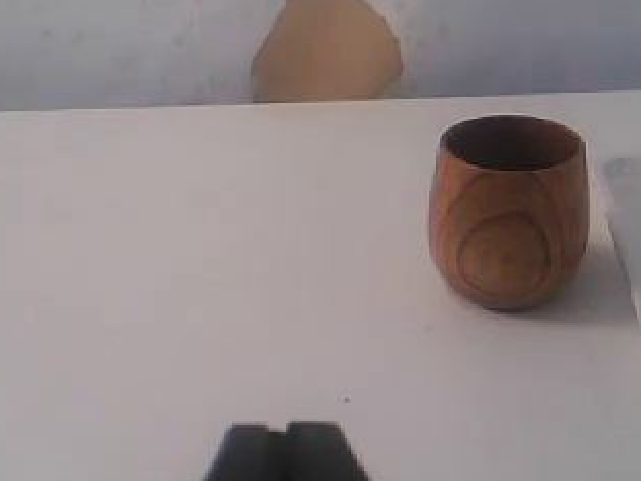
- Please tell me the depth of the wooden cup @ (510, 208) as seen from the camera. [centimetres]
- 39 cm
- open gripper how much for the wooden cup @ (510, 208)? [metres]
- 0.06 m
